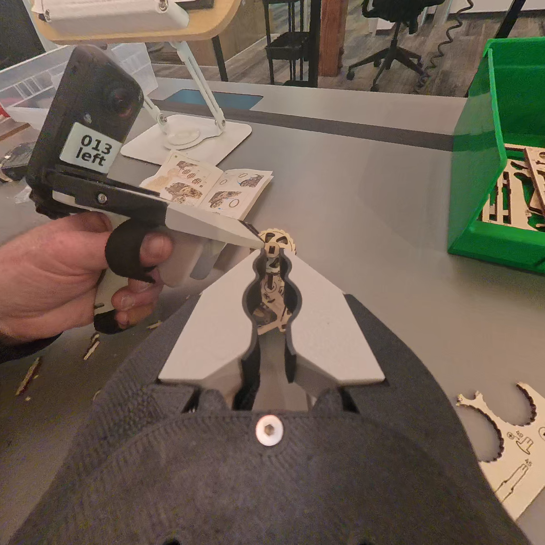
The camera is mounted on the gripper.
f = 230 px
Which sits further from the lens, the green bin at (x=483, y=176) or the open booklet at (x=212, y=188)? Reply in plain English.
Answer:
The open booklet is deeper.
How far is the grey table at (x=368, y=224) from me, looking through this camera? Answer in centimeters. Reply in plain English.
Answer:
Estimated at 27.6 centimeters.
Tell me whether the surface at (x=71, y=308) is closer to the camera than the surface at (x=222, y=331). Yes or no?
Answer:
no
